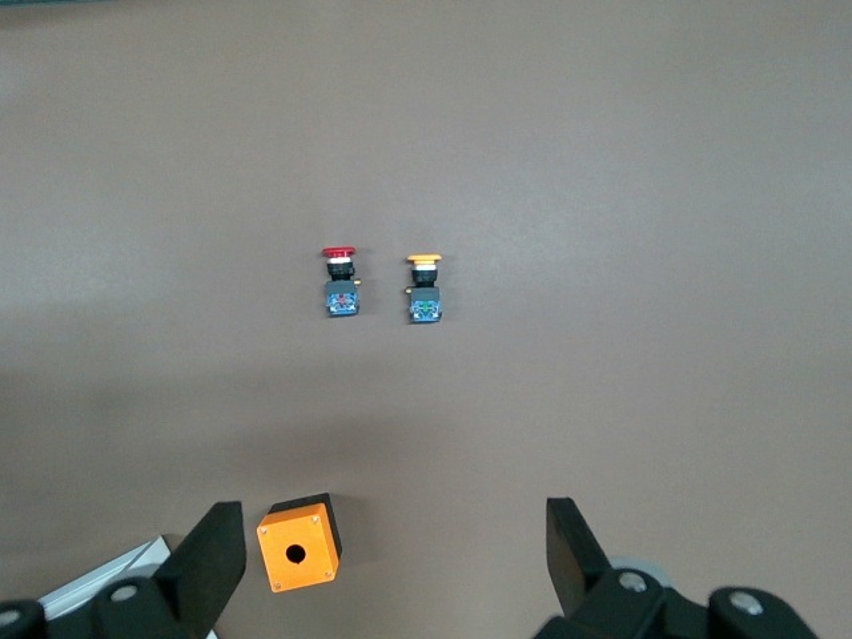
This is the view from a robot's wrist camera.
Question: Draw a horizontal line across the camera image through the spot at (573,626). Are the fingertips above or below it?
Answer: Above

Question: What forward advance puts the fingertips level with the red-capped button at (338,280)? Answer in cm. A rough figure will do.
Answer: 44 centimeters

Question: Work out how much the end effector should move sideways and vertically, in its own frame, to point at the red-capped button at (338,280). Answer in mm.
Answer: Left 88 millimeters and up 57 millimeters

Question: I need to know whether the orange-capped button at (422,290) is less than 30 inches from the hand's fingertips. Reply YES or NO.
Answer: YES

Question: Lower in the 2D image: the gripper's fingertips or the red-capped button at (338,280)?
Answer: The gripper's fingertips

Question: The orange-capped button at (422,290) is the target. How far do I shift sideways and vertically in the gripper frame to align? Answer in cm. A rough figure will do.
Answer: Right 1 centimeter and up 5 centimeters

